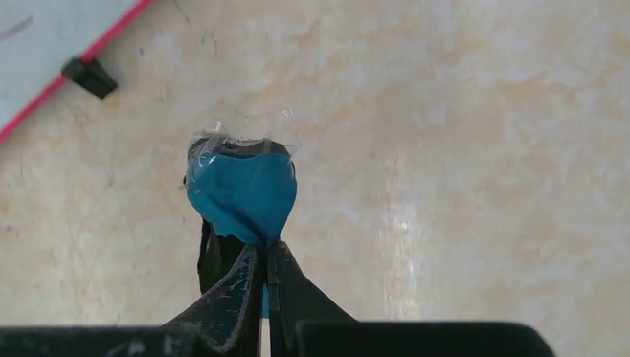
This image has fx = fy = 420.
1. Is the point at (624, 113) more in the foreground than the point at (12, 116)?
no
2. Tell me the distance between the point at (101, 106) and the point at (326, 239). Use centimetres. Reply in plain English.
In the real scene, the point at (101, 106) and the point at (326, 239) are separated by 18 cm, point to point.
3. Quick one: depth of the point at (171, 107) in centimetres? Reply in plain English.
Measured from the camera, the point at (171, 107) is 28 cm away.
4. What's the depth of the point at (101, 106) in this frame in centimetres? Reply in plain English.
The point at (101, 106) is at a depth of 28 cm.
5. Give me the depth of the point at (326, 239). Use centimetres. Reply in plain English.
Along the camera's viewing axis, the point at (326, 239) is 29 cm out.
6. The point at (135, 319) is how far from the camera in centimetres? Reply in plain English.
The point at (135, 319) appears at a camera distance of 29 cm.
